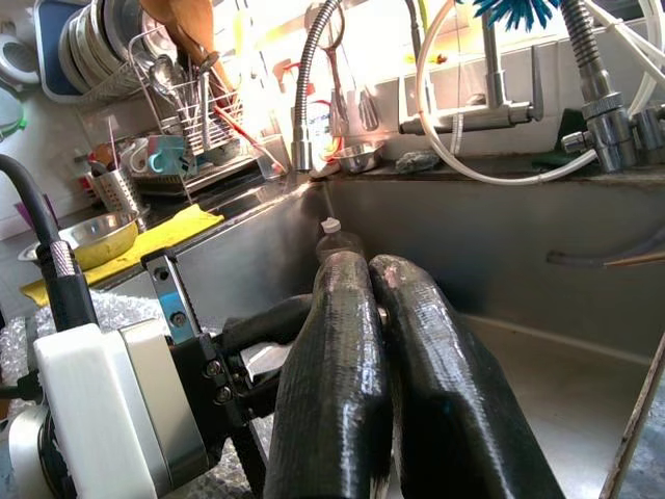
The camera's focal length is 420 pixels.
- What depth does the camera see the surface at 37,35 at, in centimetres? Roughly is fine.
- Somewhere near 89 centimetres.
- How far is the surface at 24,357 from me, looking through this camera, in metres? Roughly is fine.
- It's about 0.37 metres away.
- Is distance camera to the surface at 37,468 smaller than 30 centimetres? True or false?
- true
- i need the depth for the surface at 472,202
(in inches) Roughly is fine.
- The camera is 21 inches from the surface at 472,202.
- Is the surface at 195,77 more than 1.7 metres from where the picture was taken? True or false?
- false
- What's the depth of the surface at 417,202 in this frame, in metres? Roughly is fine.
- Its depth is about 0.59 metres.
